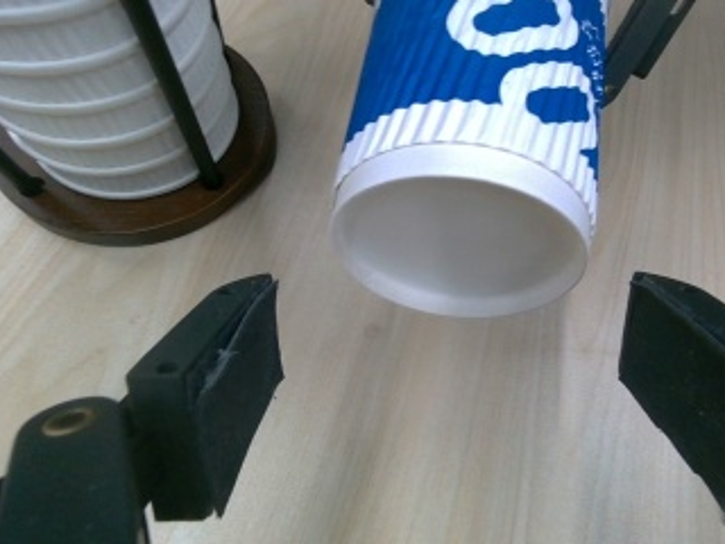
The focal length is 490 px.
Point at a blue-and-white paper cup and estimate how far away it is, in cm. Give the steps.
Location: (465, 209)
Endpoints: (344, 148), (596, 162)
Apparent size = √((596 − 344)² + (162 − 148)²) = 252 px
Physical size ≈ 5.2 cm
Depth = focal length × physical size ÷ apparent size = 490 × 5.2 ÷ 252 = 10.1 cm
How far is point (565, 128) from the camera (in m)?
0.096
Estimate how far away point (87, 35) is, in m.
0.124
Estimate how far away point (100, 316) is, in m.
0.174
